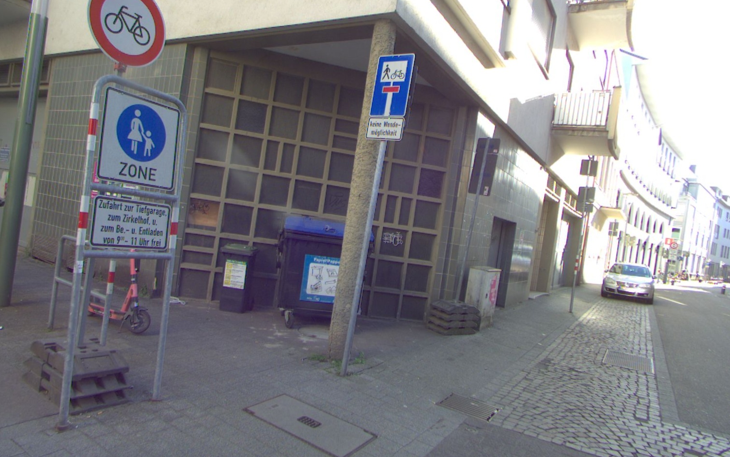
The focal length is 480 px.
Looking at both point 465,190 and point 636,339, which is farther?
point 636,339

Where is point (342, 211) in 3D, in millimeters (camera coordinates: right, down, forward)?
(-361, -258, 7563)

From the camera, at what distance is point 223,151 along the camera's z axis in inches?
277

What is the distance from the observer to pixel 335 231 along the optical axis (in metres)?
6.34

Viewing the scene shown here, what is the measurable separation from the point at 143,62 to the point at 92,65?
5610 millimetres

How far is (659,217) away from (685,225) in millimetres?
20297

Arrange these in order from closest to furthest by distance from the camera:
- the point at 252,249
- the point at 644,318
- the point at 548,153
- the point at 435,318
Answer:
the point at 252,249, the point at 435,318, the point at 548,153, the point at 644,318

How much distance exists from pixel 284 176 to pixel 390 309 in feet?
8.76

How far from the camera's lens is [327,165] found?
292 inches

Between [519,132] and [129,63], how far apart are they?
8.07 meters

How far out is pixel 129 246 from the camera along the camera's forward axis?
3.16m

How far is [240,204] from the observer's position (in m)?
7.13

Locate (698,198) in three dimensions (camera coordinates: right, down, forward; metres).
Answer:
(53.49, -4.62, 79.58)

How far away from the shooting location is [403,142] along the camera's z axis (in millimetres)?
4777

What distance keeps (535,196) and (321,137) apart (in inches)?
284

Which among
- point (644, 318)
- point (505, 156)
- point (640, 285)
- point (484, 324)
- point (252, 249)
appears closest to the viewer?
point (252, 249)

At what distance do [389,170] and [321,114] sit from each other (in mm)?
1360

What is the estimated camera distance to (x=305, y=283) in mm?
6299

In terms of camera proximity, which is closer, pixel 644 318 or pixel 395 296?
pixel 395 296

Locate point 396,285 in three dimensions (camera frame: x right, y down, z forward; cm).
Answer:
(51, 89, 780)

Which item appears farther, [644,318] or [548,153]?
[644,318]

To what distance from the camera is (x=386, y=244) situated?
7.83m

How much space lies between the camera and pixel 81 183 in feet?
26.0
